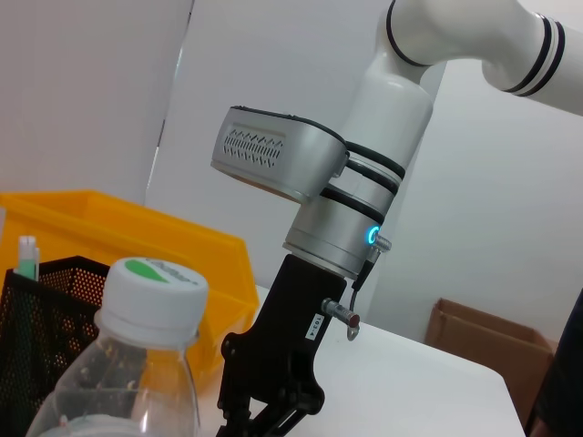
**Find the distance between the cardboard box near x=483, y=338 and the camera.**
Maybe 230.8 centimeters.

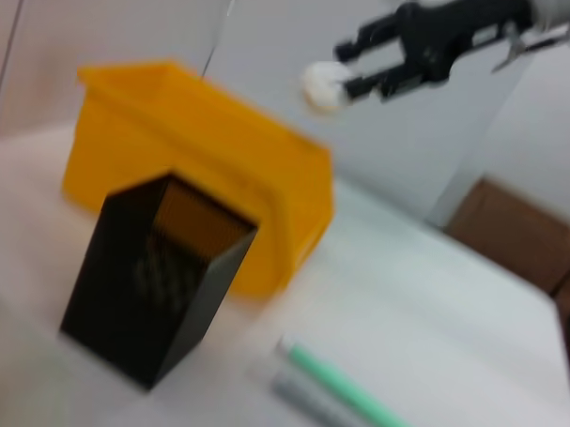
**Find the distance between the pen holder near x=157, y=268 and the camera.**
Maybe 32.2 centimeters.

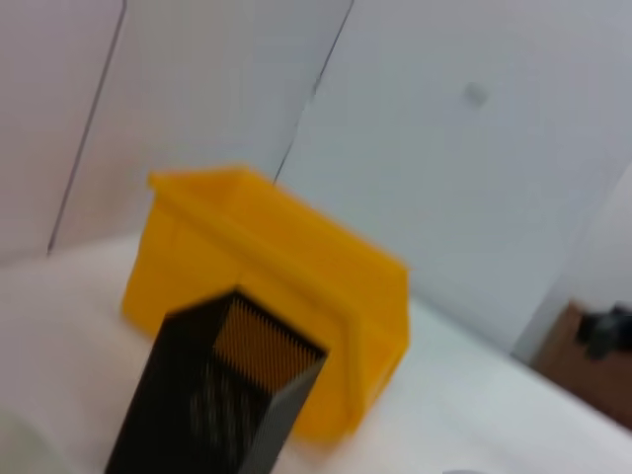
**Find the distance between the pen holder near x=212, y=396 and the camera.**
Maybe 30.4 centimeters.

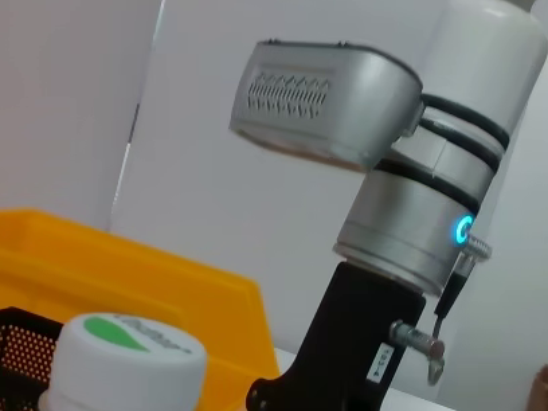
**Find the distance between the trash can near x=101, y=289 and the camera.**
Maybe 45.0 centimeters.

